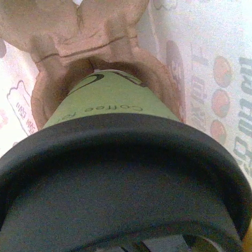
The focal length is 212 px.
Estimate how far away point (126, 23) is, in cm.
13.6
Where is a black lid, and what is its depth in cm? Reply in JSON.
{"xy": [115, 188], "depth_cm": 5.3}
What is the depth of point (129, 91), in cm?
9.6
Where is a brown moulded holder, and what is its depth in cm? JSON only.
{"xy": [99, 37], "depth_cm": 13.9}
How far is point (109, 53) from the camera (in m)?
0.143
